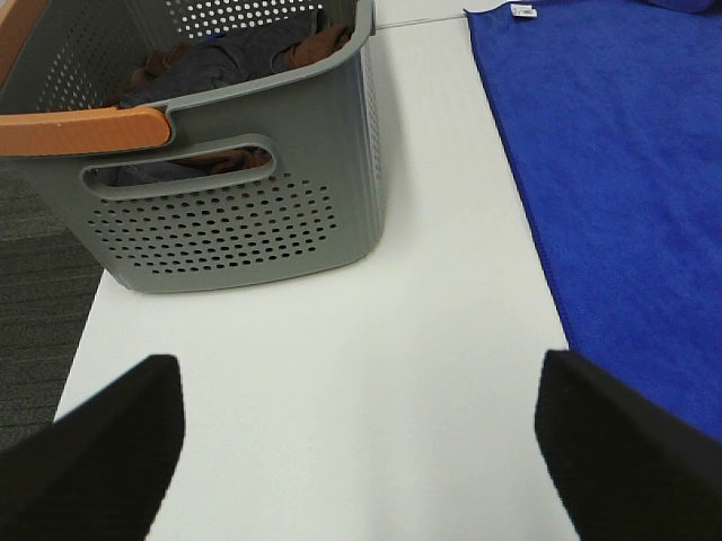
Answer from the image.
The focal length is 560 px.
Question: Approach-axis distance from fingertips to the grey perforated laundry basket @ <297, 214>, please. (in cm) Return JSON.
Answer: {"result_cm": 27.2}

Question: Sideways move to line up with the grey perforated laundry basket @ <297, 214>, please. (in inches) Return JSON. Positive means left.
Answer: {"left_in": 1.6}

